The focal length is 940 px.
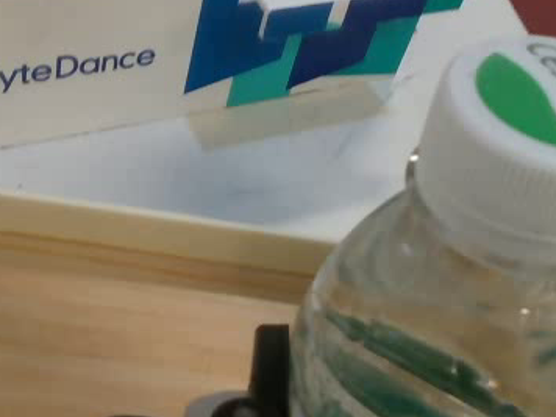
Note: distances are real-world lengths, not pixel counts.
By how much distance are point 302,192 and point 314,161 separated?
2.1 centimetres

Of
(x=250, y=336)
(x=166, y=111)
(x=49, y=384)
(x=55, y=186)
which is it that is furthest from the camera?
(x=166, y=111)

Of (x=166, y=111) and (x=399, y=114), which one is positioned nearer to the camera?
(x=166, y=111)

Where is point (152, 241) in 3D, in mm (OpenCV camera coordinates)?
(-49, 13, 365)

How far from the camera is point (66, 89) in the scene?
38.5 cm

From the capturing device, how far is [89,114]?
402mm

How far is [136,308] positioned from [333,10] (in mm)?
144

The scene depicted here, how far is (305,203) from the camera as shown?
1.353 ft

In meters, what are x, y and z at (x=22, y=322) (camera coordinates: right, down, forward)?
(-0.091, 0.041, 0.336)

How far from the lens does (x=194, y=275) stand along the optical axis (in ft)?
1.203

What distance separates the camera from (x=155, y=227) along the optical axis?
36.0 centimetres

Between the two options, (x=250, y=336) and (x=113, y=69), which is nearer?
(x=250, y=336)

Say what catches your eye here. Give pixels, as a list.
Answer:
- held bottle [472,347]

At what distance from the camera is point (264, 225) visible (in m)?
0.399

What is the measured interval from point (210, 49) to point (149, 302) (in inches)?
4.63

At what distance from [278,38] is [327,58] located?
0.035m

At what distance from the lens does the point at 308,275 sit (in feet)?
1.241

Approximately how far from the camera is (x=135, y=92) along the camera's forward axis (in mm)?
405
